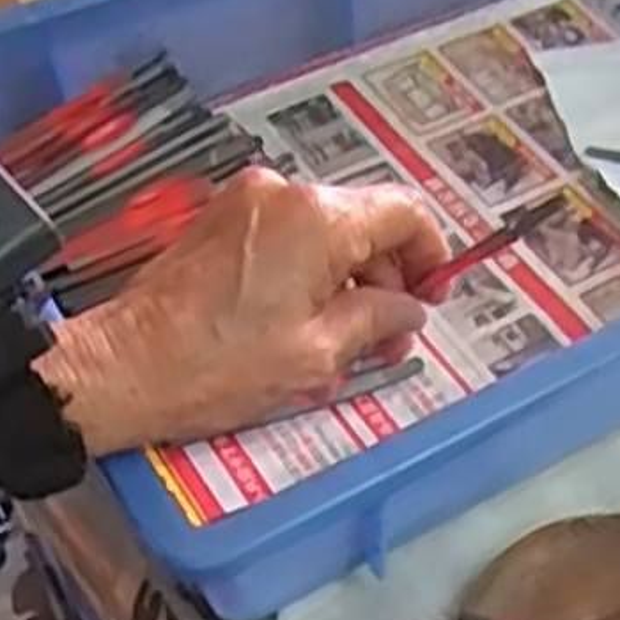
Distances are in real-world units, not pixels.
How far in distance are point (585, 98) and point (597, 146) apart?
0.04 m

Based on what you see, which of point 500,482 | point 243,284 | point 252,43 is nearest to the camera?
point 243,284

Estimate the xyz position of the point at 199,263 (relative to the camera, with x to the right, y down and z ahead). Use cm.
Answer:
(-3.2, -1.3, 36.6)

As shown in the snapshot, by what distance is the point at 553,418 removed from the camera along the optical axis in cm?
41.1

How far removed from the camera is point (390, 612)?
0.41 meters

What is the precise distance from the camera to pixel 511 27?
2.111ft

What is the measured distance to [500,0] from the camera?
64.4cm

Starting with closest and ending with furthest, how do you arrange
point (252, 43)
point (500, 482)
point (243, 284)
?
point (243, 284) < point (500, 482) < point (252, 43)

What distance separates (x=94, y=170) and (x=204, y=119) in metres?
0.05

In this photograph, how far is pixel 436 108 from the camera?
603mm

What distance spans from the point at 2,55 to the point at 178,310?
0.23 meters

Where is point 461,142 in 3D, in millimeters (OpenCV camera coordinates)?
(72, -79, 587)

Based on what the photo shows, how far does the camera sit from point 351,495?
0.37 m

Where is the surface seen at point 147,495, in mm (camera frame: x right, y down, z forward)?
(-47, 54, 365)

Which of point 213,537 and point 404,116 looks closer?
point 213,537

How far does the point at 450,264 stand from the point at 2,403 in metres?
0.15

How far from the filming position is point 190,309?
35.9cm

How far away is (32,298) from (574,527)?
7.95 inches

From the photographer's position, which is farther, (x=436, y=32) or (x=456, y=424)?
(x=436, y=32)

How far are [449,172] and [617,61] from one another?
118 millimetres

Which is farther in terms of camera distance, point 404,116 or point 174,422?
point 404,116

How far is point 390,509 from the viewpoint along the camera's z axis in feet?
1.29

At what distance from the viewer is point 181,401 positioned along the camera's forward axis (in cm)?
35.4
